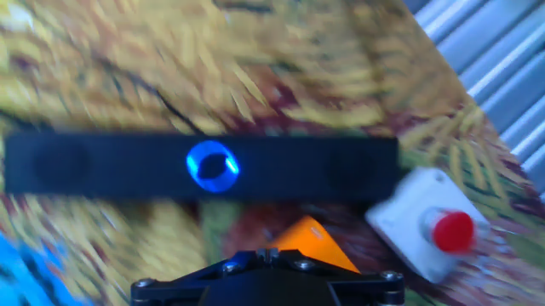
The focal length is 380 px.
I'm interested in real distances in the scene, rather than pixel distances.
Operator: How far do you reckon the point at (439, 106) is from the point at (220, 158)? Reply in plain English.
Robot: I'd say 22.9 centimeters.
Operator: Distance of the point at (439, 106) from the lens? Reply in plain English.
Robot: I'd say 38.9 centimeters.
Operator: Find the depth of the point at (364, 127). Reply in plain English.
Robot: It's roughly 38.2 centimeters from the lens.
Operator: How far is the point at (364, 127) away from the point at (8, 267)? Reply in plain English.
Robot: Estimated: 35.9 centimeters.
